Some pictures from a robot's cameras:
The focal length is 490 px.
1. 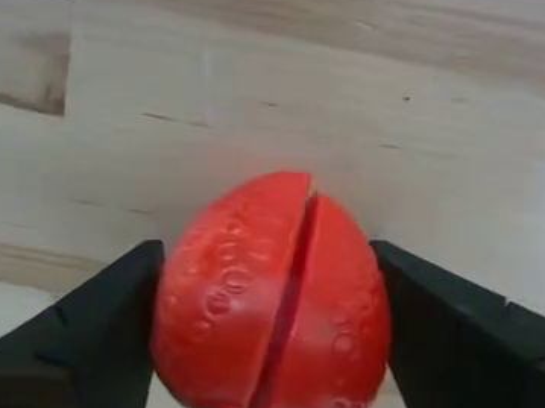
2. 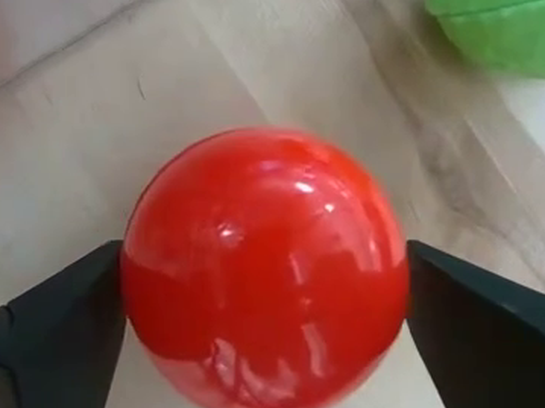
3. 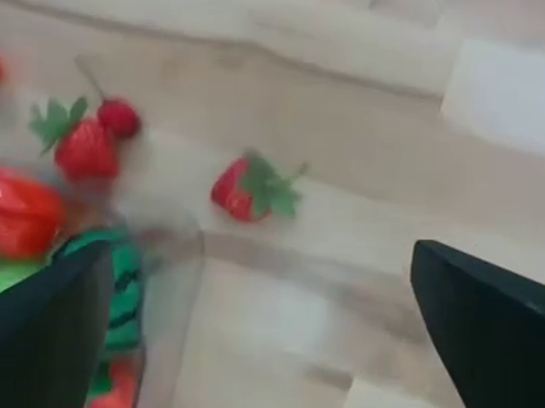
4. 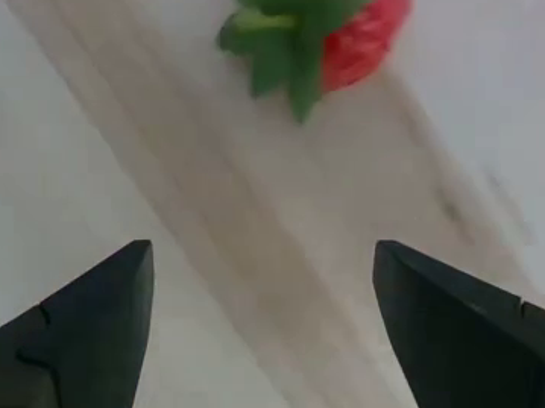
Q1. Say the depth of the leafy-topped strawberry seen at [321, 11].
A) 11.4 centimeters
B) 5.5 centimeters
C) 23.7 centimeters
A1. A)

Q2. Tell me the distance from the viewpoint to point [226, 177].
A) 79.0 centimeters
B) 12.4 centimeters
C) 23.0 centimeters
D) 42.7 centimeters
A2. B)

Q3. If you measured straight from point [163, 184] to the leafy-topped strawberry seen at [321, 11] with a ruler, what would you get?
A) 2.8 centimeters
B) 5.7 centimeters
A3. B)

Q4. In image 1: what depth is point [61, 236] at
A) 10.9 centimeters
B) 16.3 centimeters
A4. A)

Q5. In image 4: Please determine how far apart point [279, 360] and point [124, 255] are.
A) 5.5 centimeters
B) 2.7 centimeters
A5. A)

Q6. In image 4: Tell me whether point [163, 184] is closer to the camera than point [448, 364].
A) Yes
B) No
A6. B)

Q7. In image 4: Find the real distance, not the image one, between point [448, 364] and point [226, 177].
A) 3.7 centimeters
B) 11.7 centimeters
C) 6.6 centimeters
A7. C)

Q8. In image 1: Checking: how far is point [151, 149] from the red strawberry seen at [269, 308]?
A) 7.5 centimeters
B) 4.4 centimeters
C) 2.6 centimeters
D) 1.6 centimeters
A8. B)

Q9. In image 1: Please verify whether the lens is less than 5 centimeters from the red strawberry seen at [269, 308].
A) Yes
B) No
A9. B)

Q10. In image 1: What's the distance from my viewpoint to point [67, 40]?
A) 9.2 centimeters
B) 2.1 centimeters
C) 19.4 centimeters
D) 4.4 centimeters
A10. A)

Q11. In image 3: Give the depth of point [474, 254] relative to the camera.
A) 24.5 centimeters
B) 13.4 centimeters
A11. A)

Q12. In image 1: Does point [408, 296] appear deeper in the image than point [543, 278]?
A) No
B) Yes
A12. A)

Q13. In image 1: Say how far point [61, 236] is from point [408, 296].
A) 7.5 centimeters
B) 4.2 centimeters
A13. A)

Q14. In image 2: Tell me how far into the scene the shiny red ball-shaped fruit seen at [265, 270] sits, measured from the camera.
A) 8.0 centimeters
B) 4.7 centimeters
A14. A)

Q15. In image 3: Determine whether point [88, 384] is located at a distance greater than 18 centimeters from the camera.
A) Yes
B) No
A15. B)

